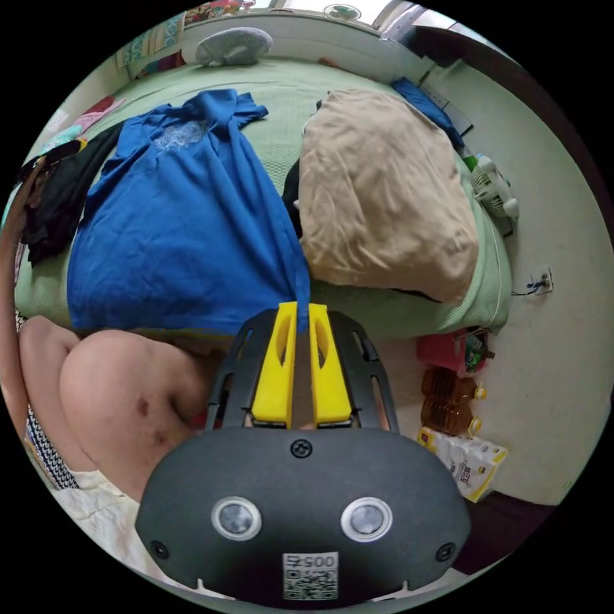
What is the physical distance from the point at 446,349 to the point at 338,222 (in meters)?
0.773

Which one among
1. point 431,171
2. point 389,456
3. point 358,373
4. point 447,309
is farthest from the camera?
point 447,309

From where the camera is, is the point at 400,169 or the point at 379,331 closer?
the point at 400,169

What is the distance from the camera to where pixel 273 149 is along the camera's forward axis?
9.28 inches

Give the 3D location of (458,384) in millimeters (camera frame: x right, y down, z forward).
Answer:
(717, 357, 630)

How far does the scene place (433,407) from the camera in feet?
2.418

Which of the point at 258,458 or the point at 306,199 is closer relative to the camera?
the point at 258,458

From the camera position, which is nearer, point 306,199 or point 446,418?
point 306,199

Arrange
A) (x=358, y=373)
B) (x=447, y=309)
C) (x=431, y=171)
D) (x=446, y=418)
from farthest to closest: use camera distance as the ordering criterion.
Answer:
(x=446, y=418) > (x=447, y=309) > (x=431, y=171) > (x=358, y=373)

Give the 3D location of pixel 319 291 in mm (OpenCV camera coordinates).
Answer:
(16, -20, 231)

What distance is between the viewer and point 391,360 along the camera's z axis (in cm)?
79.4

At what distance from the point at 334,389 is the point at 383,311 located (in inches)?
9.10

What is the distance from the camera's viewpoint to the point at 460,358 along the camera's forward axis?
1.765ft

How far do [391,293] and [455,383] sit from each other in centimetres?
79.7

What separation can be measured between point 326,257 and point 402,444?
0.499ft

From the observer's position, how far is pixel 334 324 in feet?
0.328

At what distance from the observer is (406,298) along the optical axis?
10.45 inches

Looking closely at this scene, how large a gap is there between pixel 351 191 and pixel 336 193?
0.055 feet

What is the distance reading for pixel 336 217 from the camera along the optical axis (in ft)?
0.518

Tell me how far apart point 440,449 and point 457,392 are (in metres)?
0.335

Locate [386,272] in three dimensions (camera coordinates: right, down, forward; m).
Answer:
(0.090, -0.039, 0.193)

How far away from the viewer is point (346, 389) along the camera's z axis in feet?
0.227

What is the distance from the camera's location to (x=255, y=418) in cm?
6.0
